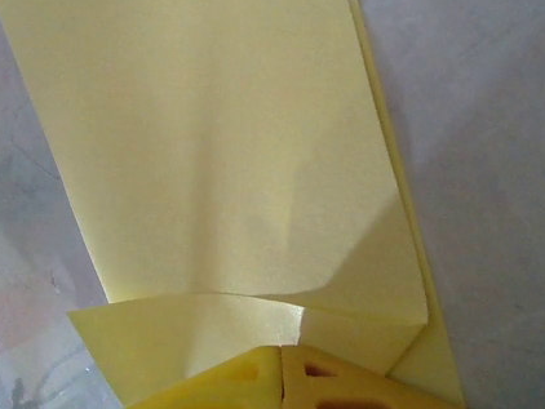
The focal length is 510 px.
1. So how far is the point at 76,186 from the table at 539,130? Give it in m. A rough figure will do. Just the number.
0.12
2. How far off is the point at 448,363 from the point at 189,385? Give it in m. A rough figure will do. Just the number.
0.04
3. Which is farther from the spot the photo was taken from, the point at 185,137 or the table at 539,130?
point at 185,137
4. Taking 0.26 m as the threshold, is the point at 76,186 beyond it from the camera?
no
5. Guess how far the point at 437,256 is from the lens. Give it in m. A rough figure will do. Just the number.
0.06
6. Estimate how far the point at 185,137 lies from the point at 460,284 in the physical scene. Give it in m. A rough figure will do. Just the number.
0.05
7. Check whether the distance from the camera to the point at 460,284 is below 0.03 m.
no
